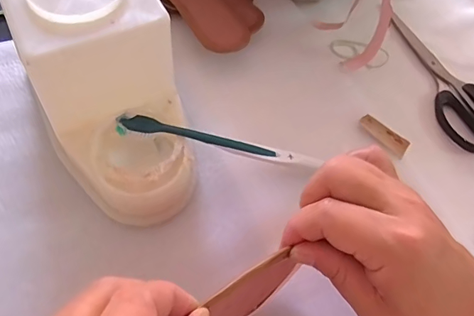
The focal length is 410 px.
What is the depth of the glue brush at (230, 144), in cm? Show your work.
Edges: (116, 119), (323, 163)
Actual span across the view ≈ 16.0 cm
Span in the image = √((323 - 116)² + (163 - 119)²) = 212 px
Depth = focal length × actual span / span in the image = 410 × 16.0 / 212 = 30.9 cm
